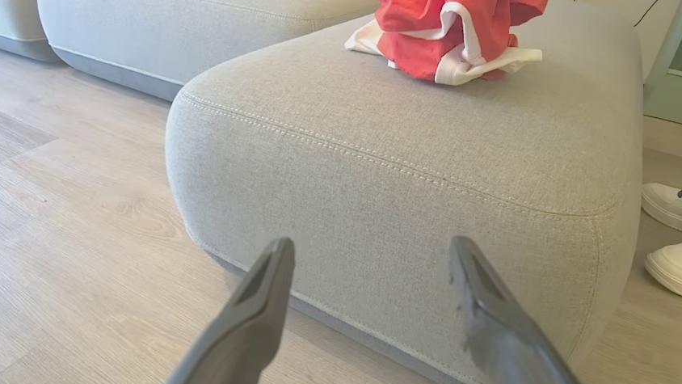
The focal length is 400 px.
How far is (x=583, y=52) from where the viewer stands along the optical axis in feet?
1.899

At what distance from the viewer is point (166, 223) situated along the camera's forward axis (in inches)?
32.22

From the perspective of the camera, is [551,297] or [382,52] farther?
[382,52]

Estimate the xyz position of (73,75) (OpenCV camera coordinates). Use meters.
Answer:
(-0.928, -0.404, 1.466)

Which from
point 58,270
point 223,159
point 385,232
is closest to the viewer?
point 385,232

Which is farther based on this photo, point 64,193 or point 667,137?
point 667,137

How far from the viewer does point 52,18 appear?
1317 mm

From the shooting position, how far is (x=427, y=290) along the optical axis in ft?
1.241

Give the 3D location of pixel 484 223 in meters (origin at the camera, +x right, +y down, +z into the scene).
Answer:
(0.122, 0.027, 0.328)

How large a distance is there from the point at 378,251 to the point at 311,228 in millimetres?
84

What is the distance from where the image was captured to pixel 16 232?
79.9 cm

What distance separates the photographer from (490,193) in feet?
1.080

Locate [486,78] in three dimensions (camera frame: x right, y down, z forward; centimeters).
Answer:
(16.7, -13.1, 44.6)

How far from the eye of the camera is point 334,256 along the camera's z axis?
1.426 ft

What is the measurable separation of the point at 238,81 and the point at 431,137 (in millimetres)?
249

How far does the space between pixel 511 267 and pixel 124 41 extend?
48.30 inches

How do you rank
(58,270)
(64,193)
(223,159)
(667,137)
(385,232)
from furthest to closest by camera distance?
(667,137)
(64,193)
(58,270)
(223,159)
(385,232)

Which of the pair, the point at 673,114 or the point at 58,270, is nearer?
the point at 58,270

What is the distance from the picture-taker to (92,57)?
1288 millimetres

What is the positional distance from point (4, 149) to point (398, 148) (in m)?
1.129

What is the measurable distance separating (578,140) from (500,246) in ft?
0.457

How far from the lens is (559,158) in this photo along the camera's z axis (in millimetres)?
340

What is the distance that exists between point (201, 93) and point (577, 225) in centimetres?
42.7
